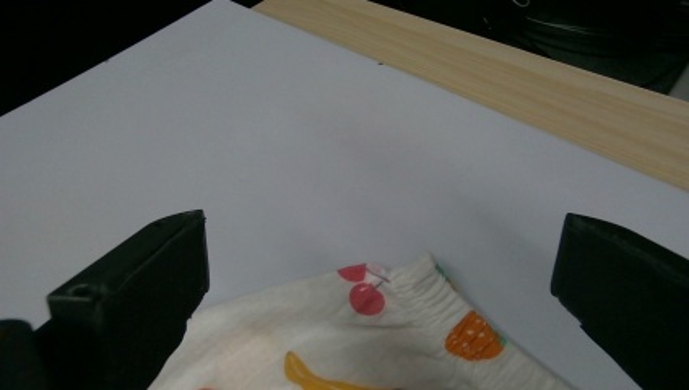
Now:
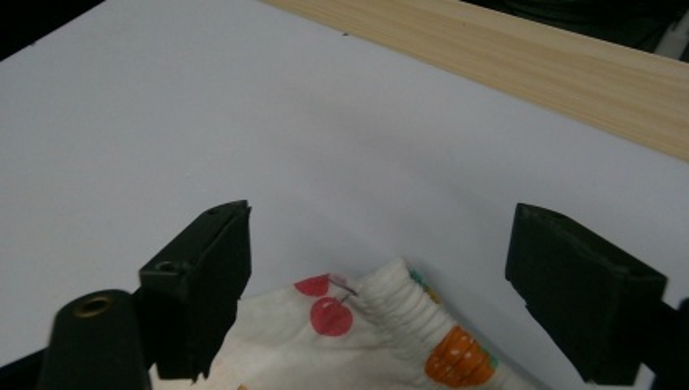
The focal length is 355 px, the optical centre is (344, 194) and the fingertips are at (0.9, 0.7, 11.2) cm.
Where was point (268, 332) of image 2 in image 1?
[314, 309]
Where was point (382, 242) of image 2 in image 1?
[399, 245]
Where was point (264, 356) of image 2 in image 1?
[308, 329]
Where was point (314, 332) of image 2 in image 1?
[353, 311]
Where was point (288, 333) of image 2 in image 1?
[330, 311]
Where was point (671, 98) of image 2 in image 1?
[673, 133]
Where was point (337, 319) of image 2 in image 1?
[371, 301]
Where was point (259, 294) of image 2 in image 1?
[307, 277]
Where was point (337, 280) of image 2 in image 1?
[373, 269]
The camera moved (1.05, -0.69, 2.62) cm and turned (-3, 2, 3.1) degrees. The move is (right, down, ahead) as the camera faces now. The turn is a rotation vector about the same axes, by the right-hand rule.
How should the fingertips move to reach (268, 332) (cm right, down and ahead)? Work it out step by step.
Same point in image 1: (314, 309)
Lens distortion: small
Corrected for the turn = (314, 309) rotated by (3, -2, -3.1) degrees = (308, 291)
Shift in y = 291 - 332 = -41 px
Pixels from centre = 291 - 194 = 97 px
Depth = (focal length * move down - pixels from centre * move ahead) / shift = (355 * (-0.69) - 97 * 2.62) / (-41) = (-244.95 - 254.14) / (-41) = -499.09 / (-41) = 12.2 cm
Right of the camera = (x - centre x) * depth / focal length = (268 - 344) * 12.2 / 355 = -2.6 cm
Down from the camera = (y - centre y) * depth / focal length = (332 - 194) * 12.2 / 355 = 4.7 cm
From the fingertips = (right, down, depth) - fingertips = (-2.6, 4.7, 12.2) - (0.9, 0.7, 11.2) = (-3.5, 4.0, 1.0) cm
Between the fingers? no
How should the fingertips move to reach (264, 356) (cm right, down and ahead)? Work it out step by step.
Same point in image 1: (308, 329)
Lens distortion: small
Corrected for the turn = (308, 329) rotated by (3, -2, -3.1) degrees = (303, 311)
Shift in y = 311 - 356 = -45 px
Pixels from centre = 311 - 194 = 117 px
Depth = (focal length * move down - pixels from centre * move ahead) / shift = (355 * (-0.69) - 117 * 2.62) / (-45) = (-244.95 - 306.54) / (-45) = -551.49 / (-45) = 12.3 cm
Right of the camera = (x - centre x) * depth / focal length = (264 - 344) * 12.3 / 355 = -2.8 cm
Down from the camera = (y - centre y) * depth / focal length = (356 - 194) * 12.3 / 355 = 5.6 cm
From the fingertips = (right, down, depth) - fingertips = (-2.8, 5.6, 12.3) - (0.9, 0.7, 11.2) = (-3.7, 4.9, 1.1) cm
Between the fingers? no
